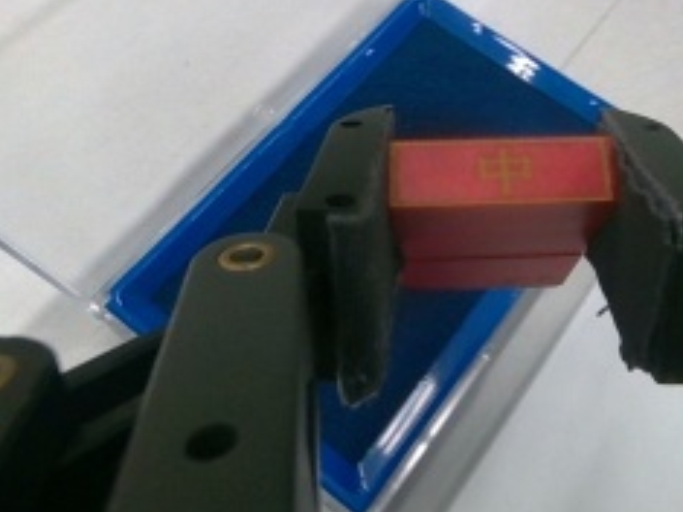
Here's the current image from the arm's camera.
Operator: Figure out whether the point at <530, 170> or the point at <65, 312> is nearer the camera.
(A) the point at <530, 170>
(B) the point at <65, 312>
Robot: A
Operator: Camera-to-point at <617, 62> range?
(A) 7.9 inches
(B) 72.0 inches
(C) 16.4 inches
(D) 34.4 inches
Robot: A
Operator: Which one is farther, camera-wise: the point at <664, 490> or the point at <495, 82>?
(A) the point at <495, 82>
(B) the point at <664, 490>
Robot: A
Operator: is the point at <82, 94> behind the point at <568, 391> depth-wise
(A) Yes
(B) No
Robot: A
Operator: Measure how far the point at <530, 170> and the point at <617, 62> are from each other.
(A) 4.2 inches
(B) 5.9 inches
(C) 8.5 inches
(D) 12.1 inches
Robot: B
